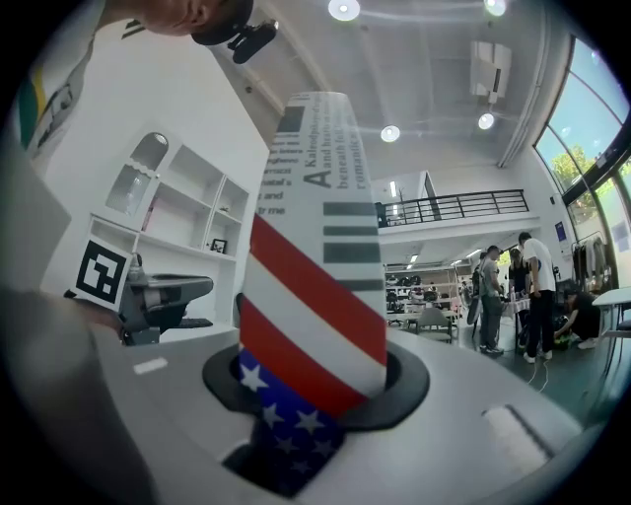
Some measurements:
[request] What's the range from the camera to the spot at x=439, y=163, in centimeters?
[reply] 346.6 centimeters
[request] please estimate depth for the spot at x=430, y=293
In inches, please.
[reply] 121.0 inches
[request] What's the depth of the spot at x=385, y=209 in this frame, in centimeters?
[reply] 427.3 centimeters
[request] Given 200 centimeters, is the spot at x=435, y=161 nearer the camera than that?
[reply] No
